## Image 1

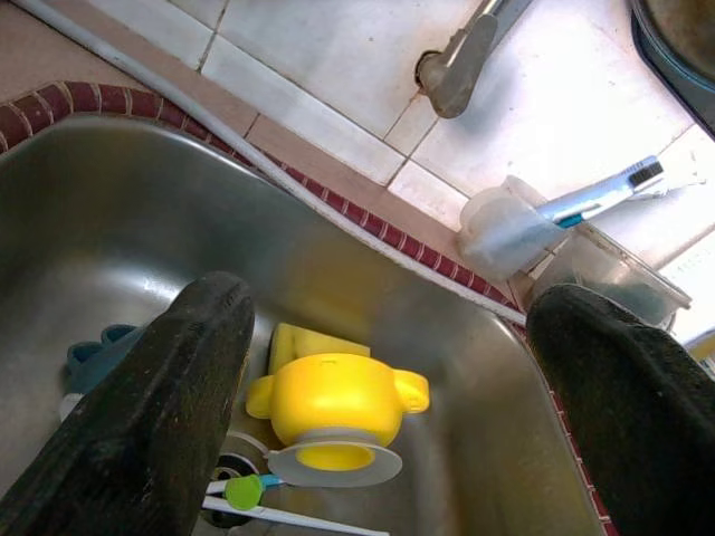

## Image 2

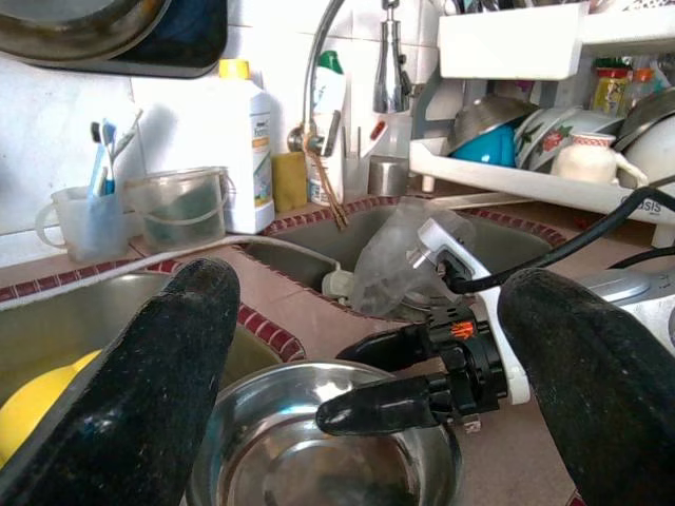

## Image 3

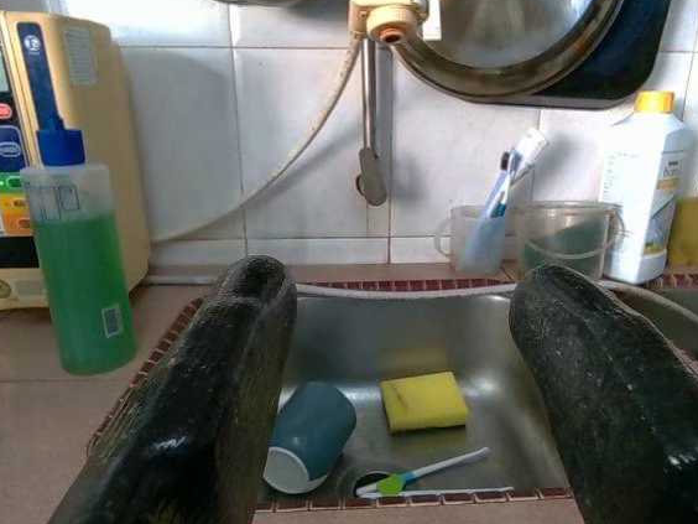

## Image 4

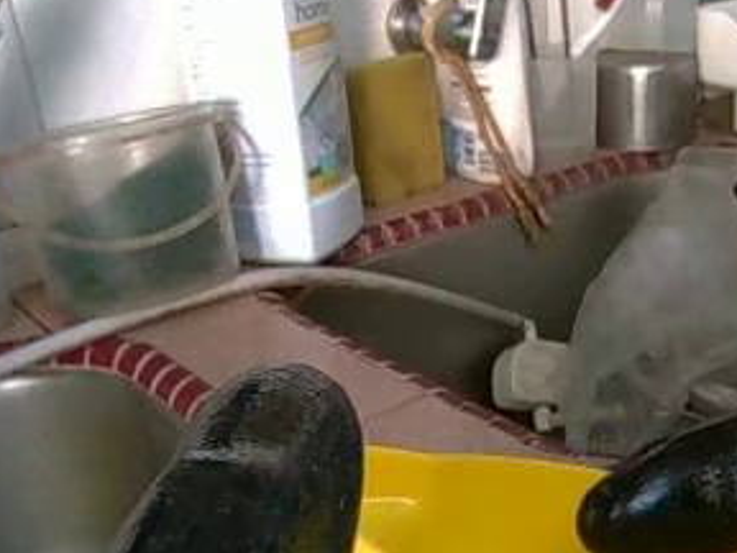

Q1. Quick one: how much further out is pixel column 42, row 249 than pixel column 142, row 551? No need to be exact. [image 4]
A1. about 46 cm

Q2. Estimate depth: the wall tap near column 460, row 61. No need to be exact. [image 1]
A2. about 29 cm

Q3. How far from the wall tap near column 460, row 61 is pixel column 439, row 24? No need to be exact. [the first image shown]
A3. about 7 cm

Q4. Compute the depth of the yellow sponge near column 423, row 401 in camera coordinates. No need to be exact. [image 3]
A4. about 60 cm

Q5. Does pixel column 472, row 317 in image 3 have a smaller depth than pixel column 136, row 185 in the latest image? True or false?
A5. false

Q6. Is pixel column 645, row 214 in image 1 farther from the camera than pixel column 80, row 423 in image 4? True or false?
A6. false

